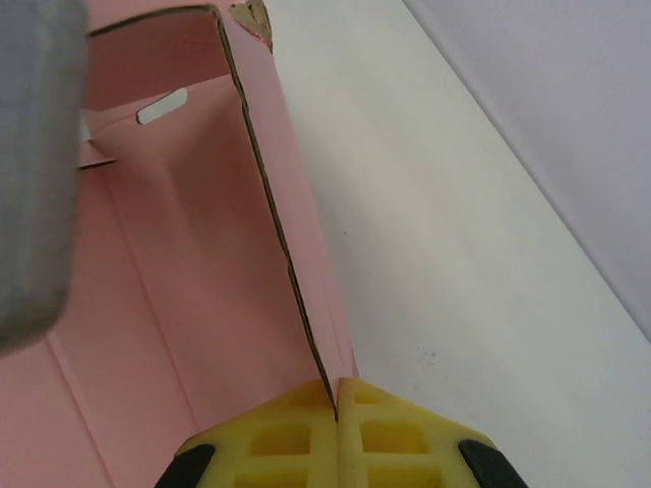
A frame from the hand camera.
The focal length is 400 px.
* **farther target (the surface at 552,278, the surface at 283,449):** surface at 552,278
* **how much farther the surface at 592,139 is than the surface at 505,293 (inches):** 2.1
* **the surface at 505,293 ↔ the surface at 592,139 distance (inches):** 7.8
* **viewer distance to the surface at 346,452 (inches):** 2.4
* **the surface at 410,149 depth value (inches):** 14.0
